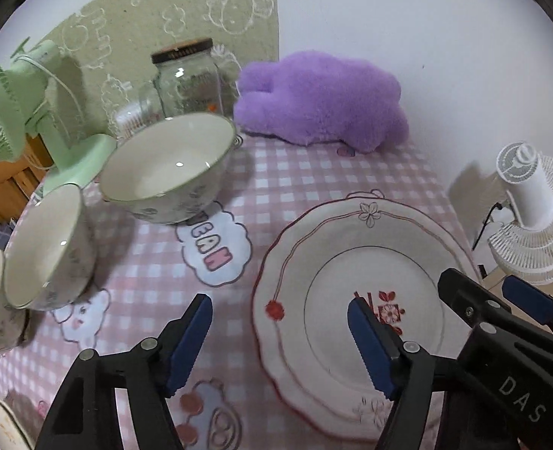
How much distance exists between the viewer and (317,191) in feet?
0.75

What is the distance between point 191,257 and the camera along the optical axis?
0.18 meters

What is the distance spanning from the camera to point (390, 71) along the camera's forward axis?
0.878 feet

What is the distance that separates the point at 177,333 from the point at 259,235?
126mm

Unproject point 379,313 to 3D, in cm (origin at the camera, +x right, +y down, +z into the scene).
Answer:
(7.5, 6.4, 14.8)

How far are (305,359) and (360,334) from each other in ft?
0.17

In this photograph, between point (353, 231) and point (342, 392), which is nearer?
point (342, 392)

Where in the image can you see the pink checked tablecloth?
[314,177]

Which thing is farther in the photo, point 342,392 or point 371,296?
point 371,296

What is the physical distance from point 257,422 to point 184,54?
12.54 inches

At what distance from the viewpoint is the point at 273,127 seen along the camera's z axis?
26.0cm

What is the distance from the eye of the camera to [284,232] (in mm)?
160

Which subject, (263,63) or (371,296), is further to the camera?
(263,63)

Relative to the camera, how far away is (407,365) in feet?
0.20

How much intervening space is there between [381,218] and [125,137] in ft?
1.06

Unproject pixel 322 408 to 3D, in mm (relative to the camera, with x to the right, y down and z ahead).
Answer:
(24, 97, 94)

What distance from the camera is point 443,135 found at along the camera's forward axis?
34.2cm

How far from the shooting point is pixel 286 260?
15.0cm
